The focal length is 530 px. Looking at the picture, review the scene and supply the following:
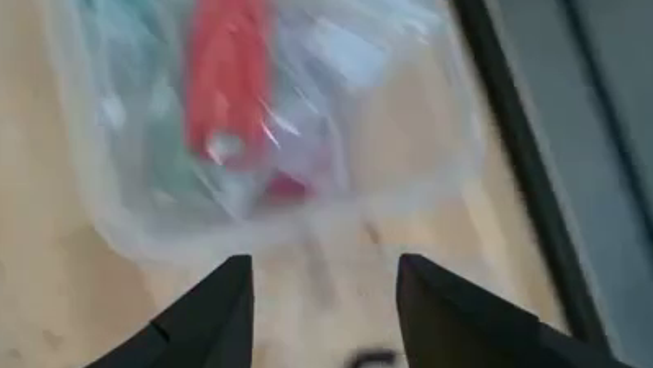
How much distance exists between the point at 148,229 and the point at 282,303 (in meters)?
0.103

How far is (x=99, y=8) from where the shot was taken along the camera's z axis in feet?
1.155

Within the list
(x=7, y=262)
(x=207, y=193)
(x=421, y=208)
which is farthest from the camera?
(x=421, y=208)

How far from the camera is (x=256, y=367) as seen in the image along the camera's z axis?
0.348 m

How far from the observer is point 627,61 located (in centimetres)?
166.3

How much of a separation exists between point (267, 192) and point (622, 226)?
146.7cm

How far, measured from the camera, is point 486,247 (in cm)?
43.2

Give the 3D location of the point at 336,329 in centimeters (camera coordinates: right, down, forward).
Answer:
(0.6, 10.2, 37.3)

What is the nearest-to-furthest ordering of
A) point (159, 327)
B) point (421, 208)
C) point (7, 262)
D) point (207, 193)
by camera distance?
1. point (159, 327)
2. point (7, 262)
3. point (207, 193)
4. point (421, 208)

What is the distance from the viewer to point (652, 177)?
1622mm

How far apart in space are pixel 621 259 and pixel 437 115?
4.382ft

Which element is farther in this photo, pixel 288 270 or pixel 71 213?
pixel 288 270

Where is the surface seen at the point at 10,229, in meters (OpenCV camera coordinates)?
(-0.194, 0.028, 0.309)

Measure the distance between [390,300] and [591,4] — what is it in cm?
157.9

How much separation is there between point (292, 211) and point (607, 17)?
1.629 meters

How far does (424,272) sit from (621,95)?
5.812 ft

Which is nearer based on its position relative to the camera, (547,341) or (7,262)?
(547,341)

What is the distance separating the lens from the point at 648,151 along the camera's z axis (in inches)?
64.33

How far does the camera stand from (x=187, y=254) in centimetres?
34.4

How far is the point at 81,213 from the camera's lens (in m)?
0.325

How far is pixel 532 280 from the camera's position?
44.1 cm

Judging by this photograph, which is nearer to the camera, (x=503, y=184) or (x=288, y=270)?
(x=288, y=270)

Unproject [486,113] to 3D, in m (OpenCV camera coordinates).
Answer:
(0.130, -0.058, 0.453)
